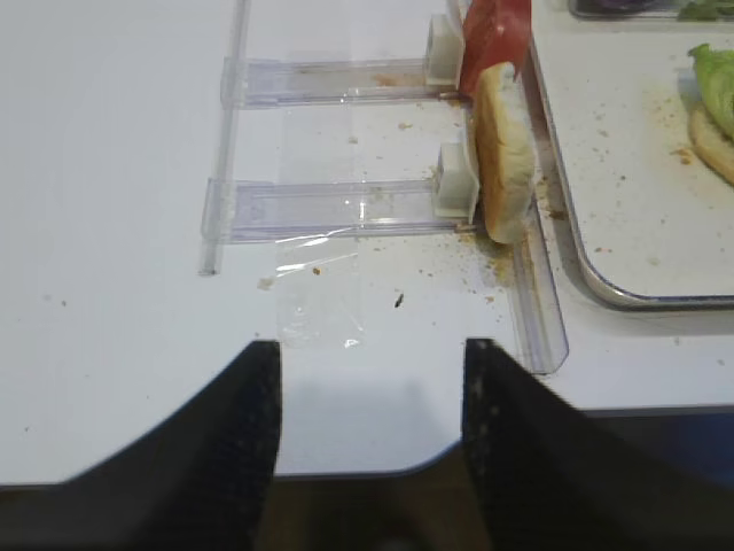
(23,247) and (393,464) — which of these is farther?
(23,247)

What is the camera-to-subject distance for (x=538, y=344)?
0.927 feet

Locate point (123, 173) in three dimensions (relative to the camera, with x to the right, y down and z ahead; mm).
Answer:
(-148, -45, 341)

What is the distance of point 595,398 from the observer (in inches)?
10.60

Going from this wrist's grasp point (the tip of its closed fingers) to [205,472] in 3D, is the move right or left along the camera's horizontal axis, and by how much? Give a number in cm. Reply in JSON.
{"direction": "left", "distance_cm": 2.1}

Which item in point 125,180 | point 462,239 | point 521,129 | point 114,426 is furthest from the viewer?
point 125,180

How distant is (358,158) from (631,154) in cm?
16.3

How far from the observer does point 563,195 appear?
0.32 m

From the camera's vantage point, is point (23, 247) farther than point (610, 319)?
Yes

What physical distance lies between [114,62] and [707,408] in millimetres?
410

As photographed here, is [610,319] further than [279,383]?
Yes

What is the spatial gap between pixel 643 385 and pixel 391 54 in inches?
10.18

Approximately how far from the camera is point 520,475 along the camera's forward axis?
0.08 m

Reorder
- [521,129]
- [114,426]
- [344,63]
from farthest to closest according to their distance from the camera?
[344,63] → [114,426] → [521,129]

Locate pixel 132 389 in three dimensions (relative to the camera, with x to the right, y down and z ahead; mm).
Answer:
(-114, 68, 274)

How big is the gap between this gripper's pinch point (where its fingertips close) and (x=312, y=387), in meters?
0.16

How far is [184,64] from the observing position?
1.268ft

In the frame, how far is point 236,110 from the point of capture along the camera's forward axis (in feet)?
1.20

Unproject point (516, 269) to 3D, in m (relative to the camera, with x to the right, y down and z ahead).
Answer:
(0.080, 0.011, 0.304)

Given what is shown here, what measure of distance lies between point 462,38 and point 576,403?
0.690 ft

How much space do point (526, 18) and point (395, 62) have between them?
10.2 cm

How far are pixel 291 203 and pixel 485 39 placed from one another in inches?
5.62

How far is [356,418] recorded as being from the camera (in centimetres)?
26.6

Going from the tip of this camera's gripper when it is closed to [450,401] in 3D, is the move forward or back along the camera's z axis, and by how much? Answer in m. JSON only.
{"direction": "forward", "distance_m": 0.149}

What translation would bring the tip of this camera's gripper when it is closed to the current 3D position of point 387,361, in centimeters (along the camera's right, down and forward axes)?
(0.8, 2.8, 15.9)

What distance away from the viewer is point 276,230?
319 millimetres

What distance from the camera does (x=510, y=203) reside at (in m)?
0.25
